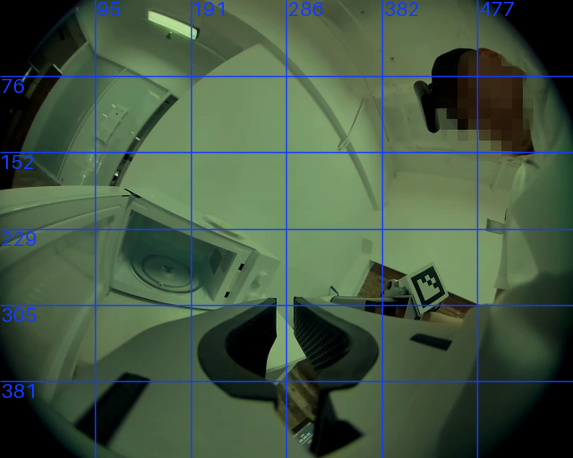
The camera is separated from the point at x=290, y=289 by 1.15 metres.
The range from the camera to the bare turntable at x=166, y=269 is 0.35 metres.
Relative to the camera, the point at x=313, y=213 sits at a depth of 1.06 metres.
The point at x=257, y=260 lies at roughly 0.38 metres from the camera.
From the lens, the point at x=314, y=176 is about 0.97 metres away.
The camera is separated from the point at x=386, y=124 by 1.37 metres.
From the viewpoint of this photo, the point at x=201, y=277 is 0.44 metres away.
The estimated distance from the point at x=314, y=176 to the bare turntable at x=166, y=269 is 1.02 metres.
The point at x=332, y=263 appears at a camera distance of 1.45 metres.
